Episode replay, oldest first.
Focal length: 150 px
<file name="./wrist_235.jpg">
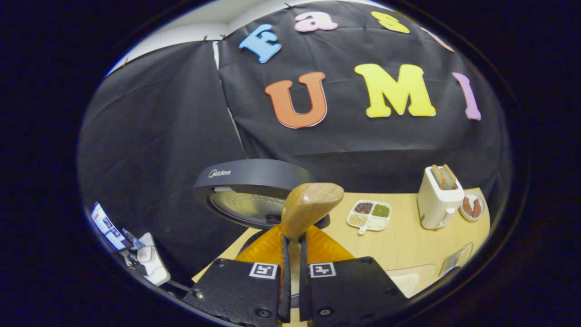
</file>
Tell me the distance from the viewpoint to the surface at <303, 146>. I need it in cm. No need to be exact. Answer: 73 centimetres, roughly.
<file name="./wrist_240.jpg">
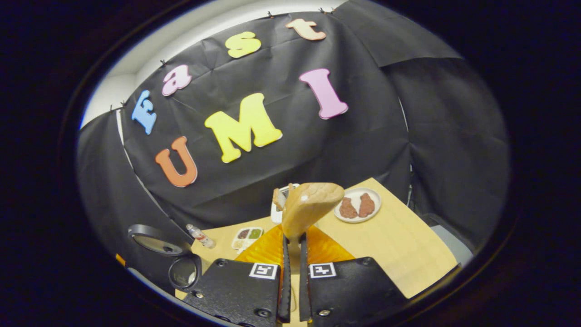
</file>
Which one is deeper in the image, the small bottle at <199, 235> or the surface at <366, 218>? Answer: My answer is the small bottle at <199, 235>.
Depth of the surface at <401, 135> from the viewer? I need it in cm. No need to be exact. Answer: About 75 centimetres from the camera.
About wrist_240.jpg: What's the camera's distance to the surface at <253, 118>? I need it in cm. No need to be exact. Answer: Roughly 72 centimetres.
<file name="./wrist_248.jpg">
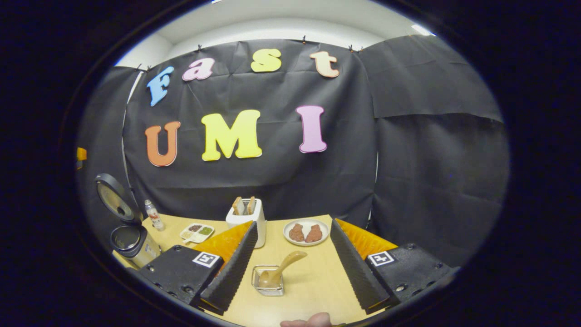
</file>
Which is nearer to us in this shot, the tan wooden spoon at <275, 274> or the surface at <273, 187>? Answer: Going with the tan wooden spoon at <275, 274>.
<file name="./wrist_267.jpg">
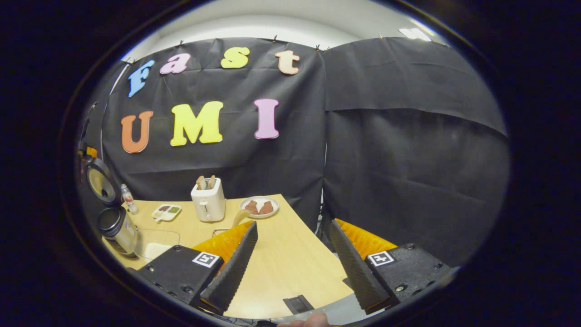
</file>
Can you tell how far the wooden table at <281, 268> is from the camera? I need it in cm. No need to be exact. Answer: I'd say 35 centimetres.
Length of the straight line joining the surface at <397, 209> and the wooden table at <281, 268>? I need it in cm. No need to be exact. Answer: It's about 73 centimetres.
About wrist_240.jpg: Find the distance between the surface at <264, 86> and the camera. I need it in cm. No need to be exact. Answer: Maybe 68 centimetres.
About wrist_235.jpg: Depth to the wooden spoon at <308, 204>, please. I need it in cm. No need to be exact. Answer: Its depth is about 8 centimetres.
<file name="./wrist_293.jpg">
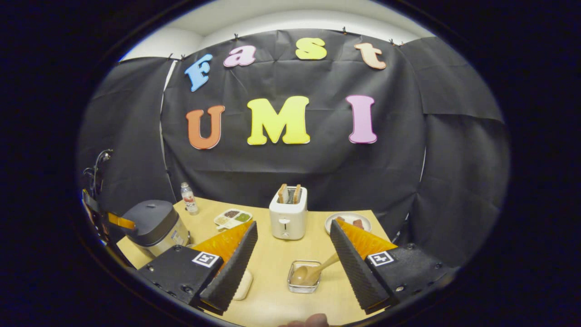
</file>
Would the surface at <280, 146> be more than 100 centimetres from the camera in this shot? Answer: No.
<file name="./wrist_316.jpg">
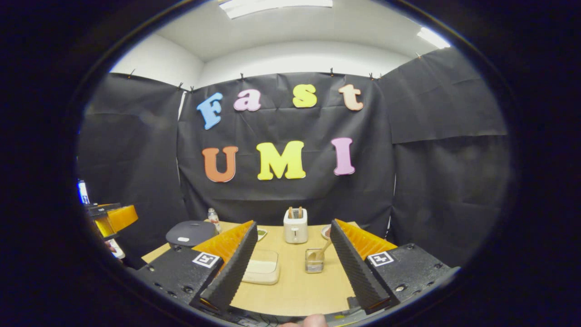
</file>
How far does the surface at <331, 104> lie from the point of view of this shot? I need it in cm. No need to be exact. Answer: About 112 centimetres.
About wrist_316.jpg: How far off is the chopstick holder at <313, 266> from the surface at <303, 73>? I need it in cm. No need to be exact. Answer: Around 161 centimetres, point to point.
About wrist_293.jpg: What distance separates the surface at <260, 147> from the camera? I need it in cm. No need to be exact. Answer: Roughly 82 centimetres from the viewpoint.
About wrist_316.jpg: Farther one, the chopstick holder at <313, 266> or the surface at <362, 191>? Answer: The surface at <362, 191> lies farther out.
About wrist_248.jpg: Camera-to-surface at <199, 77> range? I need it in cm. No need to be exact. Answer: Estimated at 66 centimetres.
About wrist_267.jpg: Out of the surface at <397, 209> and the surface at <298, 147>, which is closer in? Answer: The surface at <397, 209> is closer to the camera.
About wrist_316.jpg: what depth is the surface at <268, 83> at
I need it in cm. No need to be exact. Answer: The camera is 112 centimetres from the surface at <268, 83>.
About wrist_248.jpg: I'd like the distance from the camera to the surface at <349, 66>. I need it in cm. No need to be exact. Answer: About 82 centimetres.
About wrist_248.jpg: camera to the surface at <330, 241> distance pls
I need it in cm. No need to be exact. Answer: About 52 centimetres.
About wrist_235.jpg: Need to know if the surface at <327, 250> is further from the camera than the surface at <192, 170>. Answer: No.
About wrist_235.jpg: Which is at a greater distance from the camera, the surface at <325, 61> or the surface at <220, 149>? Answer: The surface at <220, 149> is the more distant one.
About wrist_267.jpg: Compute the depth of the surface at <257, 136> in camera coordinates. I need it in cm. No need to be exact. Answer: 96 centimetres or so.
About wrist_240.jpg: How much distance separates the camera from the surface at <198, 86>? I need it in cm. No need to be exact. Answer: The depth is 61 centimetres.
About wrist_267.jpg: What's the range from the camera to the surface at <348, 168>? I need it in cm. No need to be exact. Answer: Depth: 97 centimetres.
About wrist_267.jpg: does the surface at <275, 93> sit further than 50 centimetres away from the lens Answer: Yes.
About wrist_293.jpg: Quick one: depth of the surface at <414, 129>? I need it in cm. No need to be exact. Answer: Around 67 centimetres.
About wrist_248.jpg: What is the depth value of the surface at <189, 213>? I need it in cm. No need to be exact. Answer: Its depth is about 73 centimetres.
